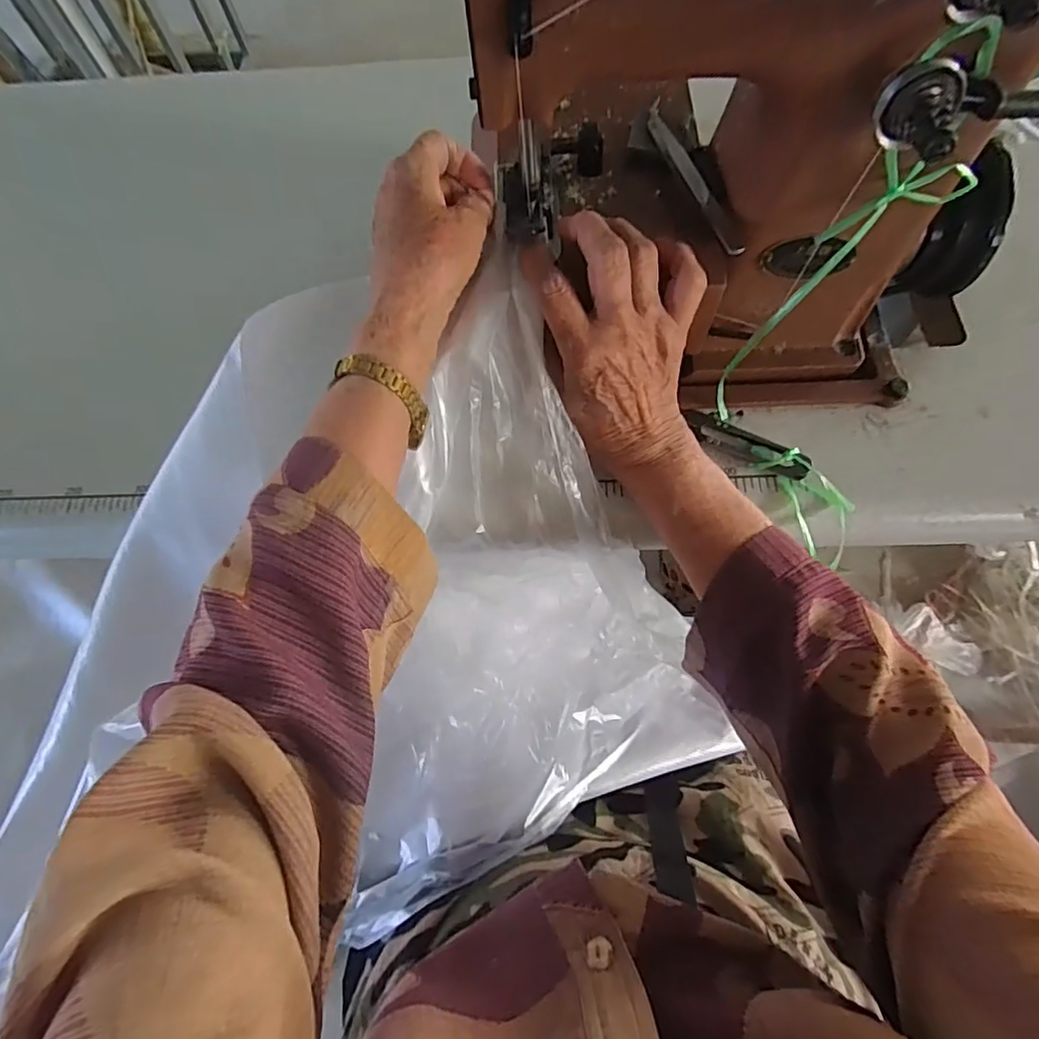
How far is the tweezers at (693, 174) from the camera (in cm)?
33.4
